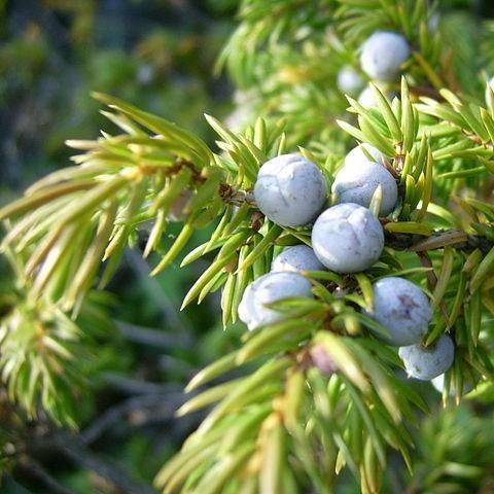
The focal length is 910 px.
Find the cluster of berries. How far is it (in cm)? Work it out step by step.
Position in the image: (342, 249)
Edge pixels: (274, 159), (434, 377)
Apparent span = √((434 − 274)² + (377 − 159)²) = 270 px
True span ≈ 2.9 cm
Depth = focal length × true span / apparent span = 910 × 2.9 / 270 = 9.8 cm
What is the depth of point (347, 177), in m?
0.10
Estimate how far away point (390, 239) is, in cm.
10.6
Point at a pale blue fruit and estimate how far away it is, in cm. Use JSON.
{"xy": [270, 295], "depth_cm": 9.3}
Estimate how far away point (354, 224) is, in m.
0.10
